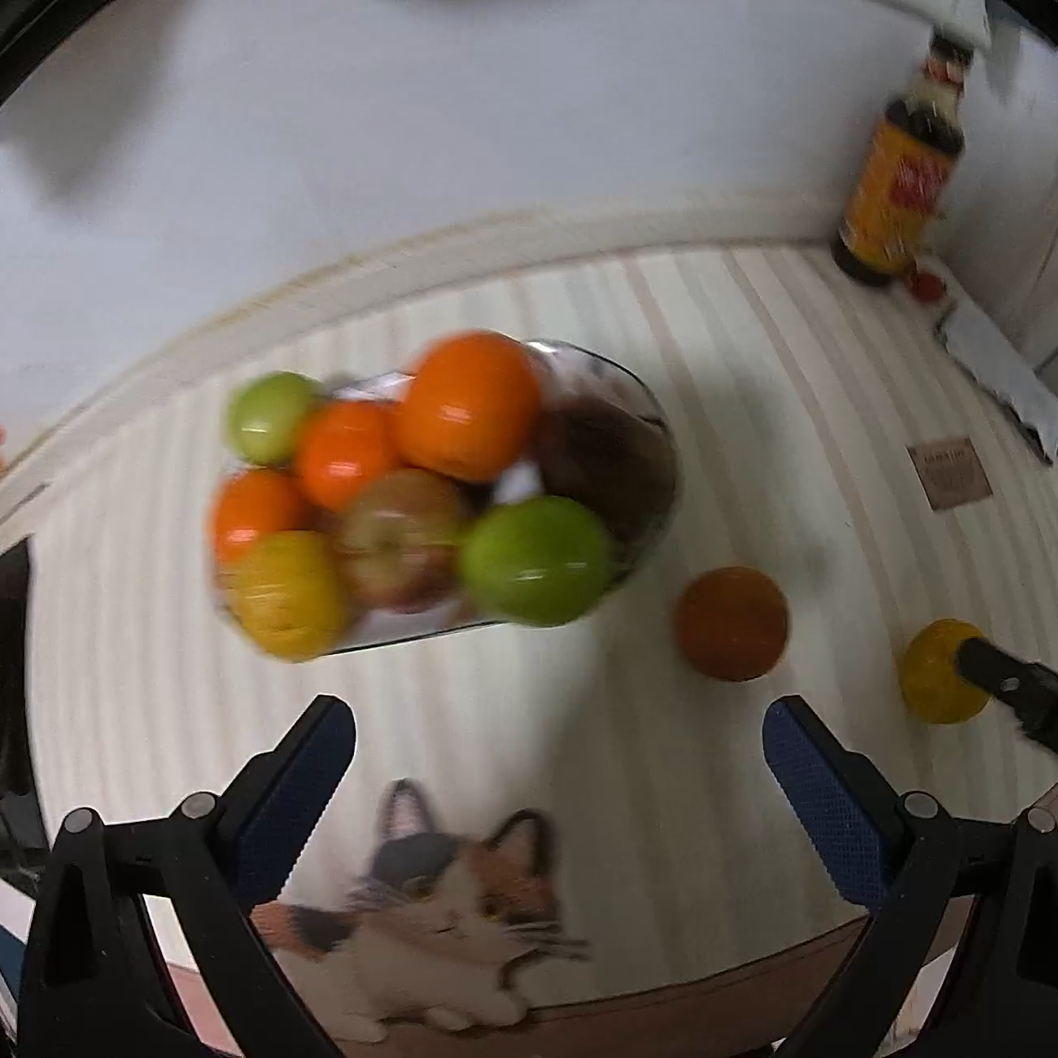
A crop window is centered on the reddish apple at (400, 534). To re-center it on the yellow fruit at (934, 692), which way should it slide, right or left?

right

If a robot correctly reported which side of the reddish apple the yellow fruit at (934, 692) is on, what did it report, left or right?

right

